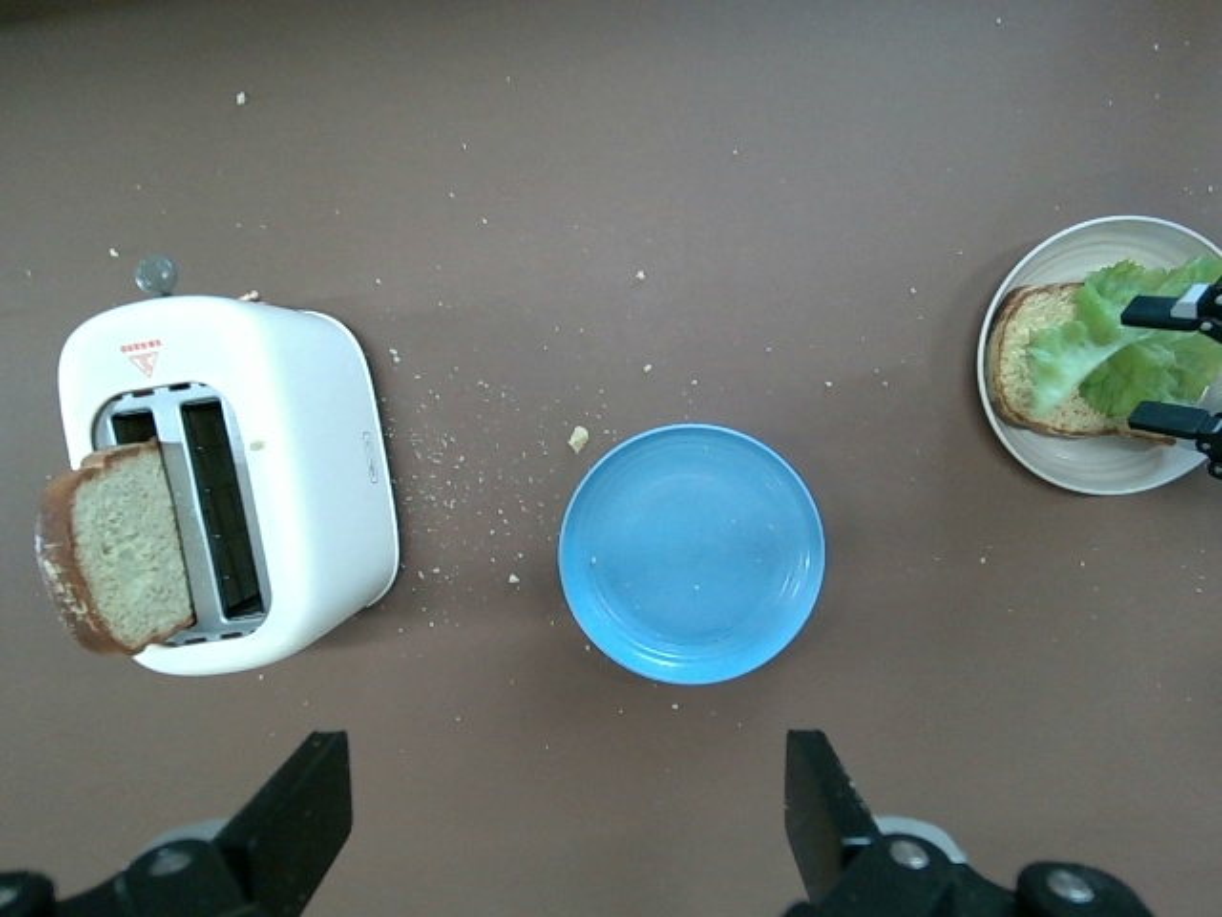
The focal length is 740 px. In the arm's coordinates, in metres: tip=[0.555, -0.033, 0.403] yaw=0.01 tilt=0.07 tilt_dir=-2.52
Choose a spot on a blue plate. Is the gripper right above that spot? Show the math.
Blue plate: at (694, 554)
Where the gripper would land: (634, 481)
Error right in the image ≈ 0.045 m
Error up in the image ≈ -0.057 m
Image right, in the arm's axes = (cos(yaw), sin(yaw)) = (cos(0.01), sin(0.01)) = (1.000, 0.010)
Image up, in the arm's axes = (-sin(yaw), cos(yaw)) = (-0.010, 1.000)
Move = error right × image right + error up × image up = 0.045 × (1.000, 0.010) + (-0.057) × (-0.010, 1.000) = (0.046, -0.057) m
Target = tip + move = (0.555, -0.033) + (0.046, -0.057) = (0.601, -0.090) m
Length of the move = √(0.046² + (-0.057)²) = 0.073 m
Lined up (within 0.02 m)? 0.073 ≥ 0.02, so no
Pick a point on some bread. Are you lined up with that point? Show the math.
Bread: at (107, 545)
Where the gripper would land: (634, 481)
Error right in the image ≈ -0.261 m
Error up in the image ≈ 0.000 m
Image right, in the arm's axes = (cos(yaw), sin(yaw)) = (cos(0.01), sin(0.01)) = (1.000, 0.010)
Image up, in the arm's axes = (-sin(yaw), cos(yaw)) = (-0.010, 1.000)
Move = error right × image right + error up × image up = -0.261 × (1.000, 0.010) + 0.000 × (-0.010, 1.000) = (-0.261, -0.003) m
Target = tip + move = (0.555, -0.033) + (-0.261, -0.003) = (0.294, -0.036) m
Length of the move = √((-0.261)² + (-0.003)²) = 0.261 m
Lined up (within 0.02 m)? 0.261 ≥ 0.02, so no
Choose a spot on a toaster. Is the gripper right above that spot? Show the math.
Toaster: at (256, 400)
Where the gripper would land: (634, 481)
Error right in the image ≈ -0.206 m
Error up in the image ≈ 0.070 m
Image right, in the arm's axes = (cos(yaw), sin(yaw)) = (cos(0.01), sin(0.01)) = (1.000, 0.010)
Image up, in the arm's axes = (-sin(yaw), cos(yaw)) = (-0.010, 1.000)
Move = error right × image right + error up × image up = -0.206 × (1.000, 0.010) + 0.070 × (-0.010, 1.000) = (-0.207, 0.068) m
Target = tip + move = (0.555, -0.033) + (-0.207, 0.068) = (0.348, 0.035) m
Length of the move = √((-0.207)² + 0.068²) = 0.218 m
Lined up (within 0.02 m)? 0.218 ≥ 0.02, so no
